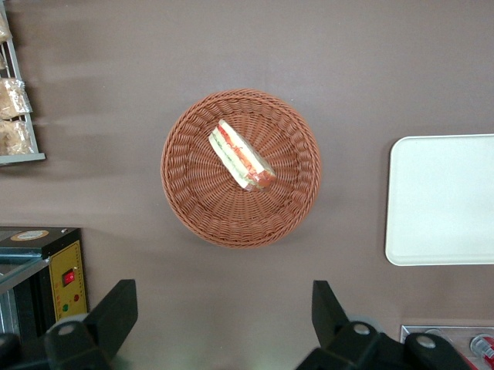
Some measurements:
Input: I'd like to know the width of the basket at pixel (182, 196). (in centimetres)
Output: 29.2 centimetres.
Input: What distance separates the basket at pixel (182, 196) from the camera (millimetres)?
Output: 582 millimetres.
